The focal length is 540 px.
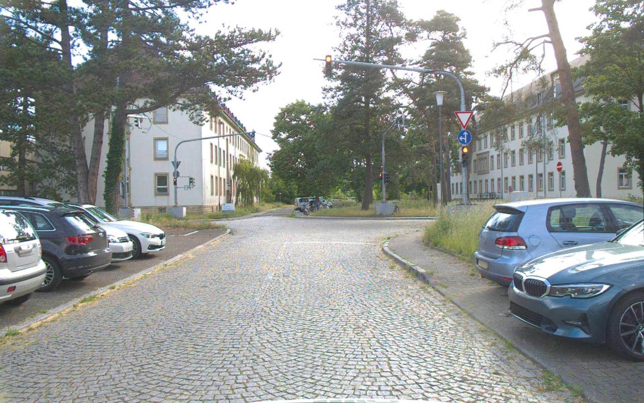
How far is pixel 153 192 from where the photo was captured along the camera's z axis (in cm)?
5547

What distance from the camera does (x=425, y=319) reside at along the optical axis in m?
7.06

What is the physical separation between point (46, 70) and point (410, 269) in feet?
62.3

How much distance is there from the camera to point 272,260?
13984 mm

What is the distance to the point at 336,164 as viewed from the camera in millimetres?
48749

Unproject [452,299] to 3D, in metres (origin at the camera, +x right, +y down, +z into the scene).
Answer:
(1.98, 1.51, 8.52)

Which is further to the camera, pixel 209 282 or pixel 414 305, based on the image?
pixel 209 282

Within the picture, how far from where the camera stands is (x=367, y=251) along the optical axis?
1678 centimetres

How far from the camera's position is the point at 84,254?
9761 millimetres

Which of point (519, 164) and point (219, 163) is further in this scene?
point (519, 164)

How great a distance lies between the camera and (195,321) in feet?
23.0

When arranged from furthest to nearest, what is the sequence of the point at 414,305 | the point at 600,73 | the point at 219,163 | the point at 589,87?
1. the point at 219,163
2. the point at 600,73
3. the point at 589,87
4. the point at 414,305

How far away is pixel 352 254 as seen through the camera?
15.7m

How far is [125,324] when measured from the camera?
7.08 meters

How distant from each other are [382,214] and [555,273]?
38960 mm

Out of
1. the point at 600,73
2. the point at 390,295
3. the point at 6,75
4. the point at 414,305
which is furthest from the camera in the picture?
the point at 600,73

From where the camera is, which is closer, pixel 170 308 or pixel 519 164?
pixel 170 308

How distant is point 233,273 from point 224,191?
196 ft

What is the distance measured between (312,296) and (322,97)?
1766 inches

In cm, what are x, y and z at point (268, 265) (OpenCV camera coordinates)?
(-141, 153, 1294)

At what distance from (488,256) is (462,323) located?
1.77 meters

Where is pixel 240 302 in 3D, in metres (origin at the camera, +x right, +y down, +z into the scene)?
(-1.32, 1.52, 8.31)

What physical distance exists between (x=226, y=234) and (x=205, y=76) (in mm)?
6963
